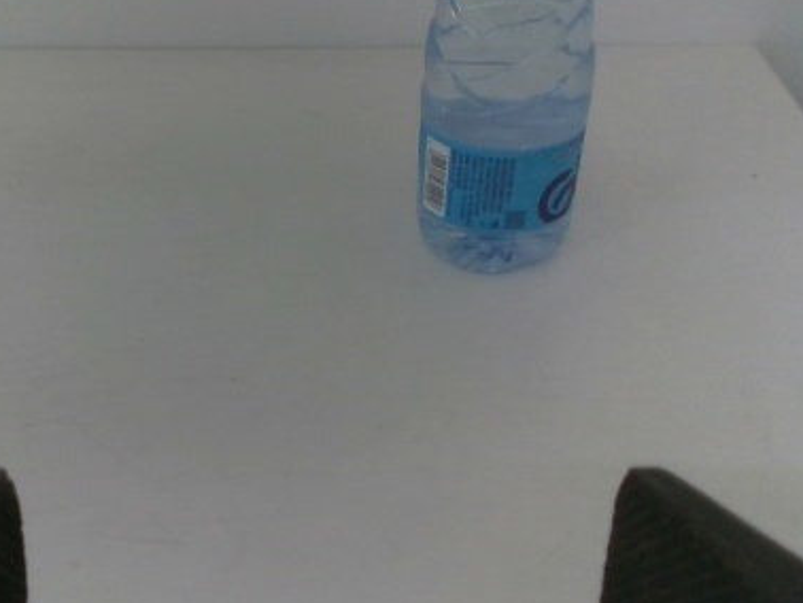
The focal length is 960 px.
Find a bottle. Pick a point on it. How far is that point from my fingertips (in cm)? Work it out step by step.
Where the fingertips would meet: at (317, 538), depth ≈ 11.9 cm
Bottle: at (510, 28), depth ≈ 34.9 cm
Forward = object depth − fingertip depth = 34.9 − 11.9 = 23.0 cm
Right of the fingertips ≈ 8.3 cm
Down from the fingertips ≈ -12.4 cm
Straight-line distance = √(forward² + right² + down²) = √(23.0² + 8.3² + (-12.4)²) = 27.4 cm
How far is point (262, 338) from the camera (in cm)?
38.2
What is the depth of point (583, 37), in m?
0.36
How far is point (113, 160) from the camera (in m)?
0.50
